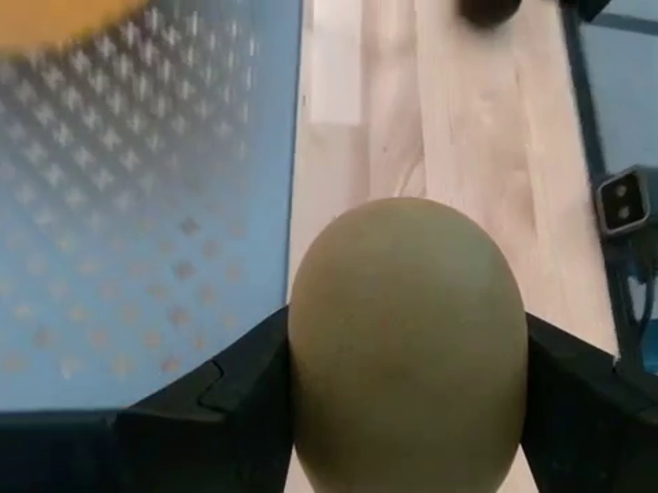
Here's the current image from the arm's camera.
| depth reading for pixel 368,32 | 0.38 m |
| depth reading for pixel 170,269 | 0.16 m |
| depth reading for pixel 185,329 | 0.15 m |
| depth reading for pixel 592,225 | 0.35 m |
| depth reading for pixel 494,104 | 0.38 m |
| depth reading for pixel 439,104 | 0.37 m |
